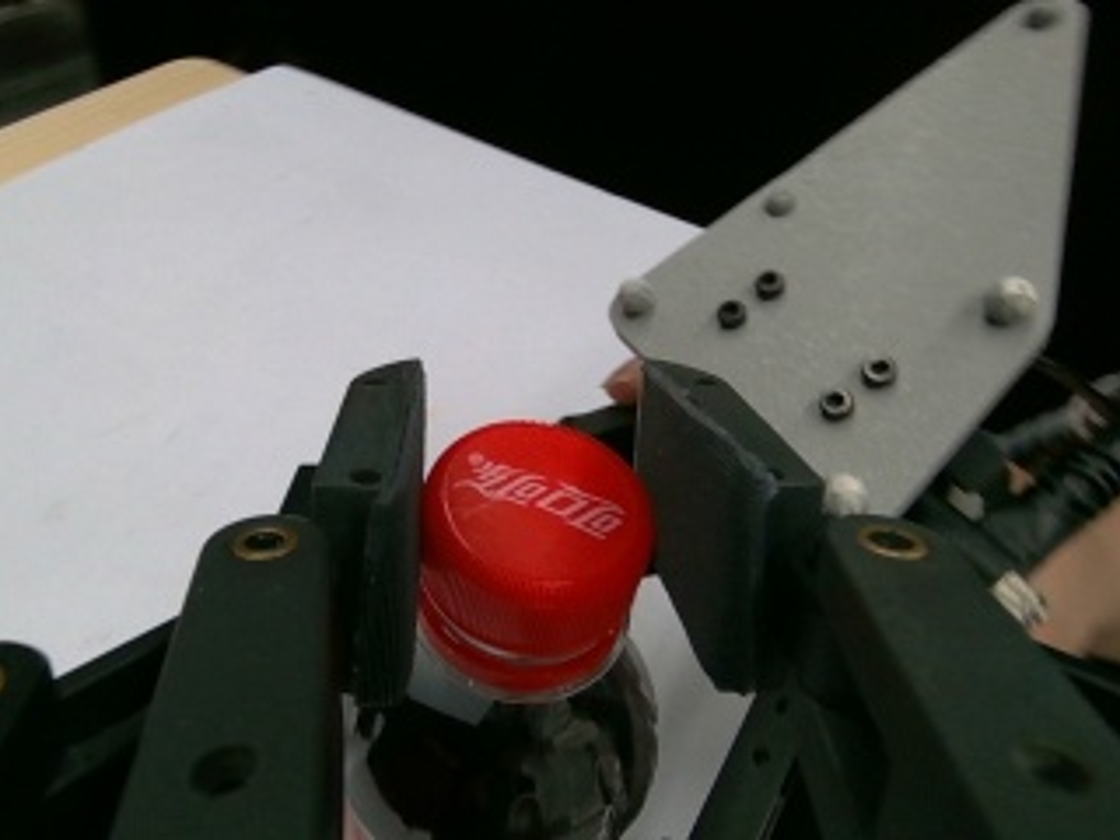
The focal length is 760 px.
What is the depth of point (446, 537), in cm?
9.0
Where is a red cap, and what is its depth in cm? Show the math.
Position in the image: (537, 523)
Endpoints: (531, 695), (542, 426)
Span in the image = √((542 − 531)² + (695 − 426)²) = 269 px
Actual span ≈ 3.5 cm
Depth = focal length × actual span / span in the image = 760 × 3.5 / 269 = 9.9 cm
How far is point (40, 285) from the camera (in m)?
0.405
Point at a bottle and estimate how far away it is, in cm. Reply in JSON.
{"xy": [509, 754], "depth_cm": 12.9}
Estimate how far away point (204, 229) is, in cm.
45.5
